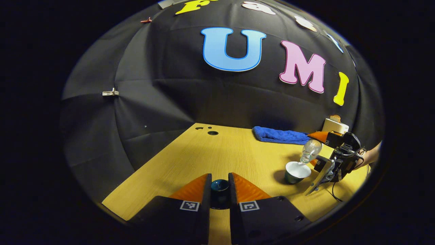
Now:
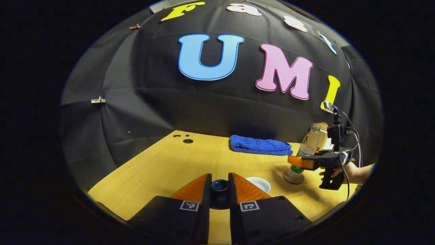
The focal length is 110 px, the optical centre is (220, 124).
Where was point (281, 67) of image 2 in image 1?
[300, 62]
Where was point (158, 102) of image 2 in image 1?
[179, 94]
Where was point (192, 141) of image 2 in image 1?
[217, 132]
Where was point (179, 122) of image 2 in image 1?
[201, 114]
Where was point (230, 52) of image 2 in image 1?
[255, 46]
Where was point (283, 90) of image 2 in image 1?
[303, 83]
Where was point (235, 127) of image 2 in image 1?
[258, 119]
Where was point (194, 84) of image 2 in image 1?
[219, 75]
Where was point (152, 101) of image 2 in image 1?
[172, 92]
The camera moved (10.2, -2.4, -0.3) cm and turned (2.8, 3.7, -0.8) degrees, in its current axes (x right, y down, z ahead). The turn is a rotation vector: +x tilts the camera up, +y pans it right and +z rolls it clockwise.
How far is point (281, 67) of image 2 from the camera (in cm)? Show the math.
Same point in image 1: (300, 62)
Lens distortion: too large to triangulate
Depth ≈ 43.9 cm
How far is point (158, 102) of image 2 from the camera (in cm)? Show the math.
Same point in image 1: (179, 94)
Lens distortion: too large to triangulate
Depth ≈ 57.9 cm
